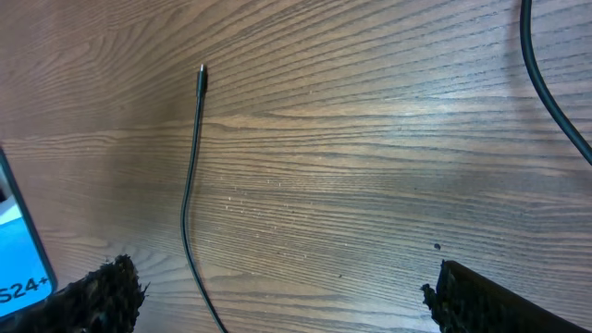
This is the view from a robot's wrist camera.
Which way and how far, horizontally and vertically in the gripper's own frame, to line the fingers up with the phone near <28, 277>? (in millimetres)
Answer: Left by 167 mm; down by 71 mm.
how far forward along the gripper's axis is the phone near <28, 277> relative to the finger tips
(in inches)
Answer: 2.6 in.
